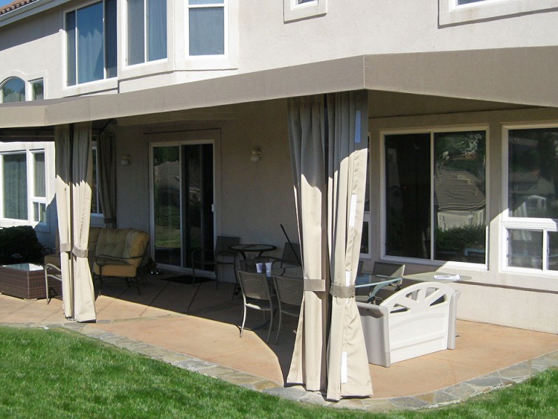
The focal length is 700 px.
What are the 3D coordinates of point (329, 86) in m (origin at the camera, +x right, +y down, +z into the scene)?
(0.41, -1.00, 5.69)

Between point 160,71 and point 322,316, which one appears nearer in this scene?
point 322,316

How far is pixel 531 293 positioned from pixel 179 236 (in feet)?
22.3

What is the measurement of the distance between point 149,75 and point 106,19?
285 cm

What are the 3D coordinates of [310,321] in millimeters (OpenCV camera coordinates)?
(278, 990, 6177)

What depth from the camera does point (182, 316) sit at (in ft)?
30.8

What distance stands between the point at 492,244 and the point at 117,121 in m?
5.82

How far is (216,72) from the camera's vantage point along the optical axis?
11257mm

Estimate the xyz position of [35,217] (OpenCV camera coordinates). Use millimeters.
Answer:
(-5784, 181, 16351)

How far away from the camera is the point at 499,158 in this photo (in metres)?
8.52

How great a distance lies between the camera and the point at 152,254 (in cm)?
1361

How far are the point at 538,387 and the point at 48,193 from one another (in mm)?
12238

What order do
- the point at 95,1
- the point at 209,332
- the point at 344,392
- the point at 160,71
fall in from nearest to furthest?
the point at 344,392, the point at 209,332, the point at 160,71, the point at 95,1

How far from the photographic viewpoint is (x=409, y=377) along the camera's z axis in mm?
6596

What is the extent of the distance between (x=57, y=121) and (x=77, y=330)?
258cm

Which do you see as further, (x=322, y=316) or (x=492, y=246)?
(x=492, y=246)

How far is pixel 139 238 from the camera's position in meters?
11.3

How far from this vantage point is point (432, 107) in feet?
29.5

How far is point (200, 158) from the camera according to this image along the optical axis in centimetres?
1245

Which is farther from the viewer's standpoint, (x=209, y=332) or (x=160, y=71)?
(x=160, y=71)

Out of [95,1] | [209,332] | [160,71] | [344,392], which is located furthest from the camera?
[95,1]

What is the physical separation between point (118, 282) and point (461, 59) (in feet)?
26.1

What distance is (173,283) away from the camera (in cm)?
1198
